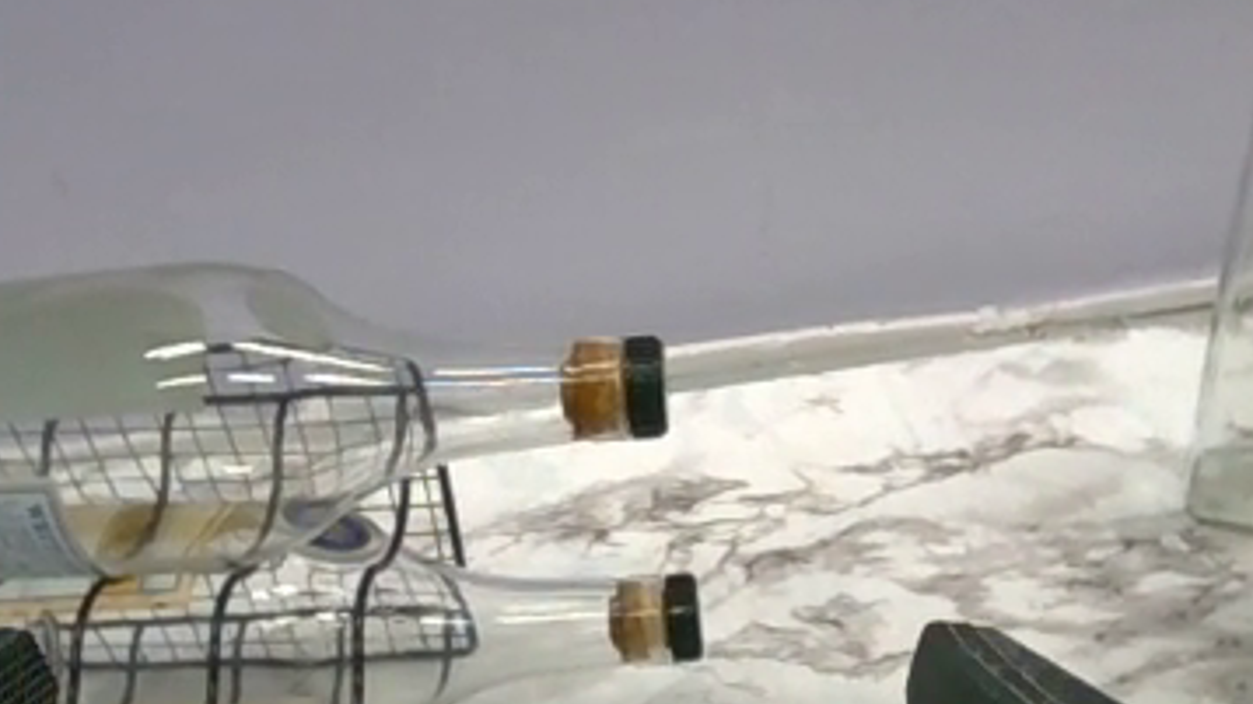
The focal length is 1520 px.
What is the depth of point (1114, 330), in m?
0.705
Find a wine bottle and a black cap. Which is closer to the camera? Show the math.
Wine bottle: at (138, 422), depth ≈ 45.6 cm
Black cap: at (642, 362), depth ≈ 41.4 cm
Depths: 41.4 < 45.6
Closer to the camera: black cap
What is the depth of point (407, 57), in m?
0.629
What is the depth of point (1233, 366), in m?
0.558
